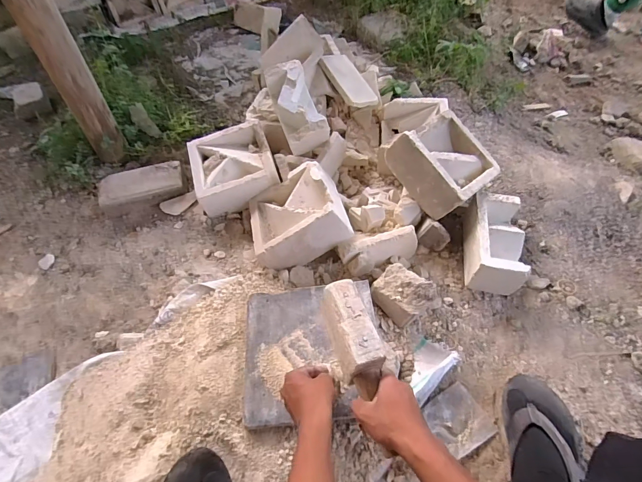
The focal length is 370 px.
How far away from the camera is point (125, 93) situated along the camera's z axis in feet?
3.586

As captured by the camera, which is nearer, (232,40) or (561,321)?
(561,321)

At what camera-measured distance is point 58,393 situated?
0.702 meters

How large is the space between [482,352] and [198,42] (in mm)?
1544

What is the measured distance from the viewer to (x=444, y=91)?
3.906 ft

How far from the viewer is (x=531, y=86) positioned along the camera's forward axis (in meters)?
1.599

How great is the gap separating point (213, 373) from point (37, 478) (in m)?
0.329

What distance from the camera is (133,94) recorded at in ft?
3.623

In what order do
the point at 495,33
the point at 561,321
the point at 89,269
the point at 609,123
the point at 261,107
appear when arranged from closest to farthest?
the point at 561,321
the point at 89,269
the point at 261,107
the point at 609,123
the point at 495,33

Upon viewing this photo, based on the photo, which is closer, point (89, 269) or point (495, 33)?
point (89, 269)

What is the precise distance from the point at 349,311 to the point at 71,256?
29.33 inches

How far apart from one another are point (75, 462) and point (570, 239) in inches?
43.10

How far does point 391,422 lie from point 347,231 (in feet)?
1.351

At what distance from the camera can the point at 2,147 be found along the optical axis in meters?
1.201

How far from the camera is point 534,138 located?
1218mm

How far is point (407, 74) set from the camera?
1297 millimetres

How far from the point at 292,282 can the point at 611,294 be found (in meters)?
0.667

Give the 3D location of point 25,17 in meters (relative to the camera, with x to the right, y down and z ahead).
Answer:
(-0.617, -0.466, 0.767)

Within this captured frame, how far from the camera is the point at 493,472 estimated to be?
1.989 ft

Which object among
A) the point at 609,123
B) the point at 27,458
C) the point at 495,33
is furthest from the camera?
the point at 495,33

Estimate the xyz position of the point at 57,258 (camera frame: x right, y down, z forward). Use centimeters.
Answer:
(-64.6, 4.4, 90.3)

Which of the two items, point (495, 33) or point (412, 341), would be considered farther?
point (495, 33)

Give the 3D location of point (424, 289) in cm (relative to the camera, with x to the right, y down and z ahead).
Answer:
(19.3, 9.1, 68.8)
